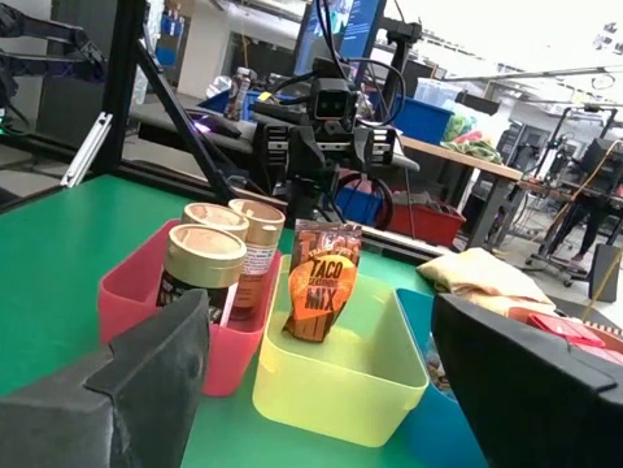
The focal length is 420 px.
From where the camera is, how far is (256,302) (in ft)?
1.409

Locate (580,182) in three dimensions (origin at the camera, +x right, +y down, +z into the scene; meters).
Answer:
(2.255, -0.430, 3.672)

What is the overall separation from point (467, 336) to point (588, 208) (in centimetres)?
424.1

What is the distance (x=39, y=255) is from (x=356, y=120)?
0.415 metres

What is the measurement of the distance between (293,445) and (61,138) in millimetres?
722

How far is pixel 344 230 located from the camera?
0.402 meters

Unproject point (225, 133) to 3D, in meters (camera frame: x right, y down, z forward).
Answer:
(-0.227, -0.262, 1.090)

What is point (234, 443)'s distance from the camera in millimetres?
271

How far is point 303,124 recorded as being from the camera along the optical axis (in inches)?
22.38

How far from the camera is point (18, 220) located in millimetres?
458

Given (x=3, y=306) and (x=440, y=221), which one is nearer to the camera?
(x=3, y=306)

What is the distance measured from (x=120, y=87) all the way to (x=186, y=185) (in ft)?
0.619

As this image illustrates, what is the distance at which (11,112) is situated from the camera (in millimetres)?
727

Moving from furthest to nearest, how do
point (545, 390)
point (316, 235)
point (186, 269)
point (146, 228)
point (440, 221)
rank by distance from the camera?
point (440, 221)
point (146, 228)
point (316, 235)
point (186, 269)
point (545, 390)

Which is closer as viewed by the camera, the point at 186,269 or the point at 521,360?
the point at 521,360

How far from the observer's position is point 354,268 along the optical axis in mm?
403

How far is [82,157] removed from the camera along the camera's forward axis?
24.74 inches

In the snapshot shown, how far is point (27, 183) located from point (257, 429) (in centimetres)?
52.9

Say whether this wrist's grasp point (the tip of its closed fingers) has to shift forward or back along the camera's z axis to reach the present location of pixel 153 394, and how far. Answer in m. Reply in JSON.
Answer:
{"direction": "back", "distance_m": 0.038}

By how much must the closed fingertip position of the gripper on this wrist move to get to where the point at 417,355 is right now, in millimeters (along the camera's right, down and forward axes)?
(79, 76, 227)

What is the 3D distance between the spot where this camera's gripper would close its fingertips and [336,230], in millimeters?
288

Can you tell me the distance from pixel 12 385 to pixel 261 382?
0.164 metres

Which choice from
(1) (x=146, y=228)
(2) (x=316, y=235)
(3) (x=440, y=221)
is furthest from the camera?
(3) (x=440, y=221)

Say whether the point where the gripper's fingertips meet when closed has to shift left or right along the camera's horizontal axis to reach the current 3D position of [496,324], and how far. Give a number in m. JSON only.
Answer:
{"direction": "right", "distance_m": 0.033}

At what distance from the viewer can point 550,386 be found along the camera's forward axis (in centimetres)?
7.0

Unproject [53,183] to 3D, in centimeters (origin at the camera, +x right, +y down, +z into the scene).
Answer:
(-39.8, -7.7, 62.4)

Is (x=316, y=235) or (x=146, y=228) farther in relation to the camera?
(x=146, y=228)
